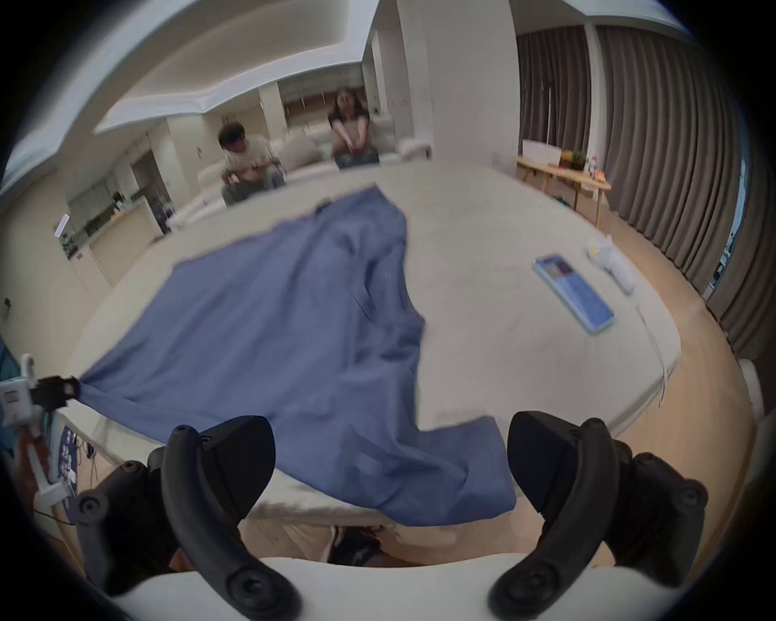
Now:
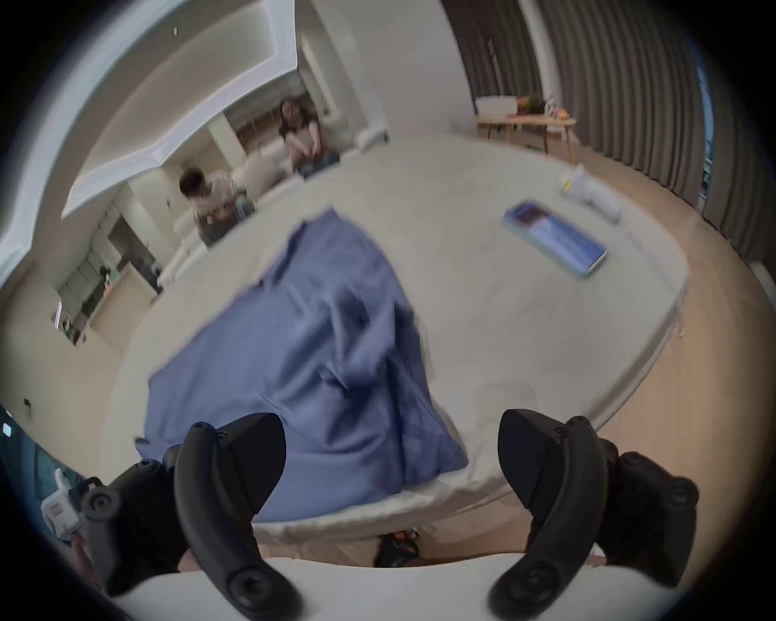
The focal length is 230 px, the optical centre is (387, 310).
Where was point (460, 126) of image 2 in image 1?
[500, 161]
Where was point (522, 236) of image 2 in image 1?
[549, 285]
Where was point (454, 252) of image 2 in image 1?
[483, 281]
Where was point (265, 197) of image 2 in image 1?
[296, 173]
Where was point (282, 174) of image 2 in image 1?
[319, 156]
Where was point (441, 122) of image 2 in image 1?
[484, 153]
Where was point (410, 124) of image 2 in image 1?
[454, 146]
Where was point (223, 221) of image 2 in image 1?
[249, 182]
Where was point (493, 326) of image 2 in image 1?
[507, 357]
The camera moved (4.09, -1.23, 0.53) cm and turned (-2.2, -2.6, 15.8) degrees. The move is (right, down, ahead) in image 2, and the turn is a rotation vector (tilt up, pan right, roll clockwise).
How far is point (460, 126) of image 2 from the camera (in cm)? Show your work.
Match in image 1: (500, 161)
Lens distortion: too large to triangulate
Estimated depth ~ 149.1 cm
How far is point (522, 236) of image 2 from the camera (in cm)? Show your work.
Match in image 1: (549, 285)
Lens distortion: too large to triangulate
Estimated depth ~ 26.3 cm
